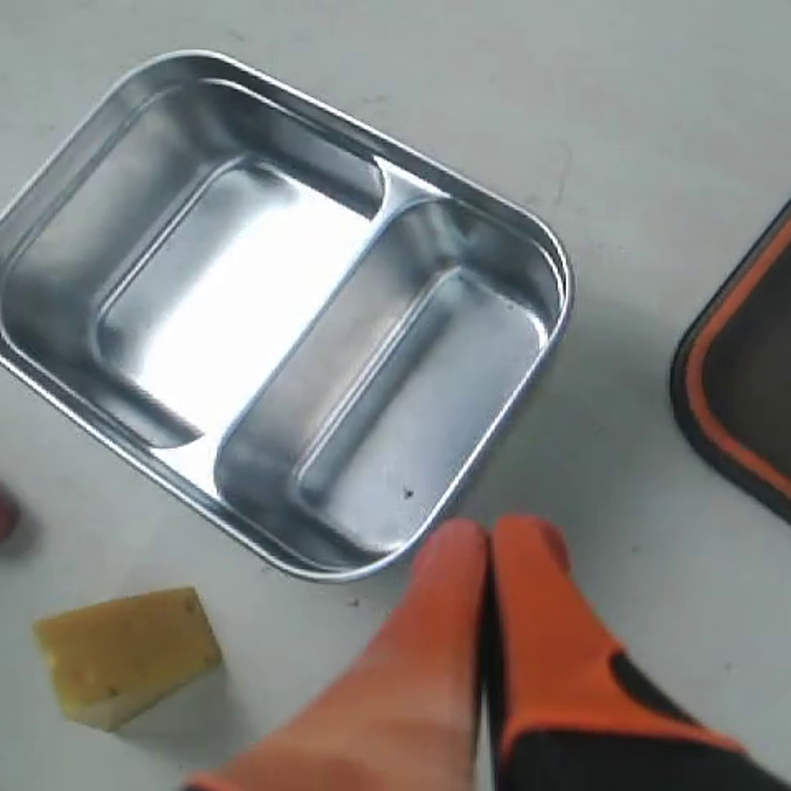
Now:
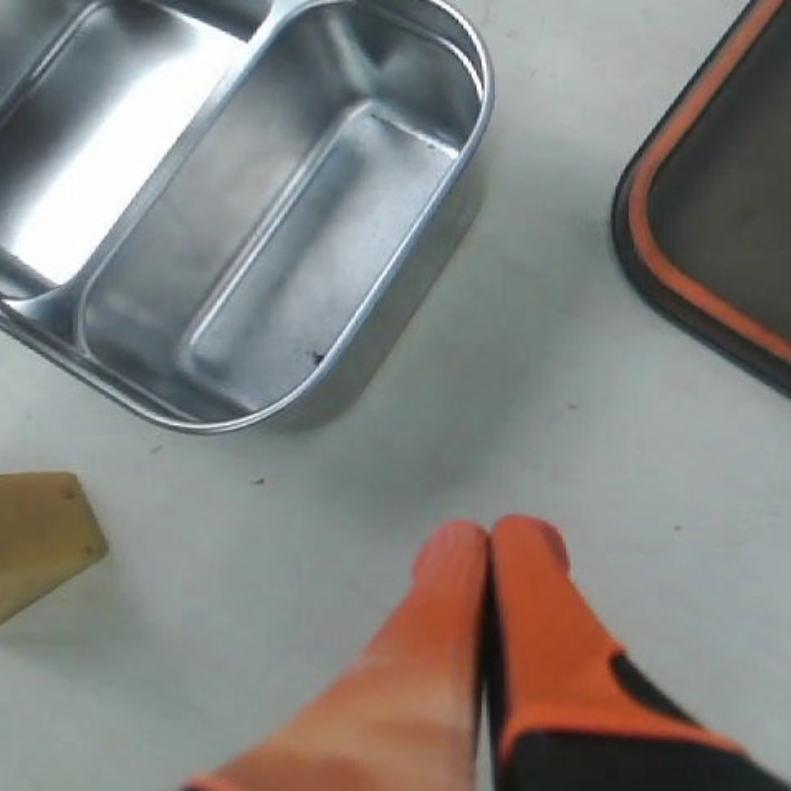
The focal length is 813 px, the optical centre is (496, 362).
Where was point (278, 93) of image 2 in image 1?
[385, 268]
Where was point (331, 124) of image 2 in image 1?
[424, 287]
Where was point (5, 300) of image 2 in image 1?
[150, 448]
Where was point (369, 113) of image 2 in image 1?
[457, 276]
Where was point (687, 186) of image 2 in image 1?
[737, 354]
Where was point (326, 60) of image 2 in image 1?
[425, 238]
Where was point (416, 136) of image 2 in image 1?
[496, 297]
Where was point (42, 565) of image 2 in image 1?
[172, 677]
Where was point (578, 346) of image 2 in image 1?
[638, 495]
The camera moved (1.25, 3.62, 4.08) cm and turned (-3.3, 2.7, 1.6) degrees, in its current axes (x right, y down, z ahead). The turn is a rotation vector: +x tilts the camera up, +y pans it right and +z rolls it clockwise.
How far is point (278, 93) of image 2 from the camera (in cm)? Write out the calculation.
In image 1: (385, 268)
Lens distortion: small
Corrected for the turn = (385, 268) rotated by (3.3, -2.7, -1.6) degrees = (341, 223)
Shift in y = 223 - 93 = 130 px
Pixels from centre = 223 - 362 = -139 px
Depth = (focal length * move down - pixels from centre * move ahead) / shift = (813 * 3.62 - (-139) * 4.08) / 130 = (2943.06 - (-567.12)) / 130 = 3510.18 / 130 = 27.0 cm
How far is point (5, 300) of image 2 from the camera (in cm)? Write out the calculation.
In image 1: (150, 448)
Lens distortion: small
Corrected for the turn = (150, 448) rotated by (3.3, -2.7, -1.6) degrees = (108, 413)
Shift in y = 413 - 300 = 113 px
Pixels from centre = 413 - 362 = 51 px
Depth = (focal length * move down - pixels from centre * move ahead) / shift = (813 * 3.62 - 51 * 4.08) / 113 = (2943.06 - 208.08) / 113 = 2734.98 / 113 = 24.2 cm
